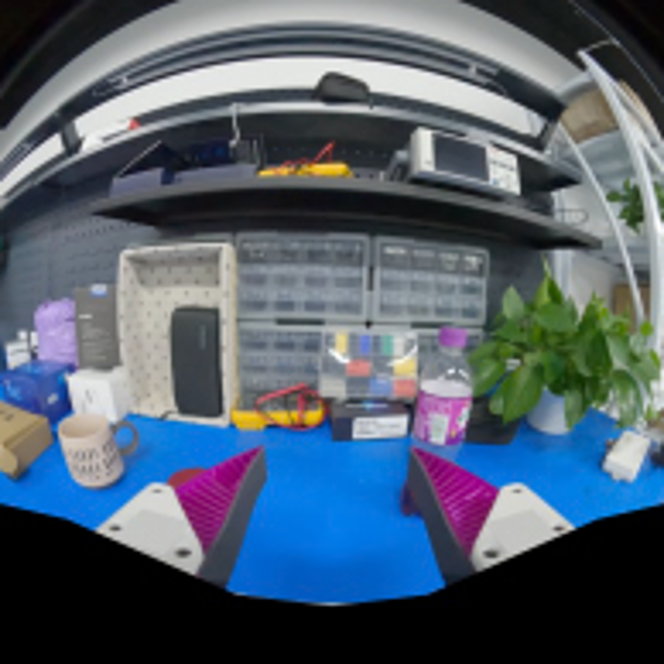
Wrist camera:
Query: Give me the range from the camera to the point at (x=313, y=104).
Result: roughly 49.9 cm
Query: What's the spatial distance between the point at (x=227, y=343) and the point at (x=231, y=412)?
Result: roughly 13.3 cm
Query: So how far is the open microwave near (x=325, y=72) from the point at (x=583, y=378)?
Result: not visible
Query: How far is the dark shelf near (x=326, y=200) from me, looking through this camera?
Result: roughly 53.9 cm
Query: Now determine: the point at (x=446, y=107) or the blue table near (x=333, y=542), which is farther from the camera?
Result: the point at (x=446, y=107)
